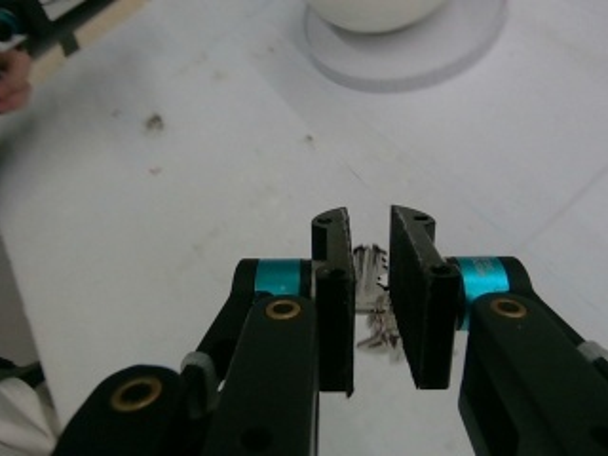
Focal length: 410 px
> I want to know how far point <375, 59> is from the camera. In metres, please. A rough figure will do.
0.32 m
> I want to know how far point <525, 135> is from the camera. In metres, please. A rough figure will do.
0.27 m
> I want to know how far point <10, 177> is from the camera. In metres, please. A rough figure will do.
0.42 m
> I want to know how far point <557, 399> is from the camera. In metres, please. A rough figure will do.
0.05 m
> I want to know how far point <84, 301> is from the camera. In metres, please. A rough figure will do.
0.32 m
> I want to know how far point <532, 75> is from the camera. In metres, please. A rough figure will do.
0.28 m
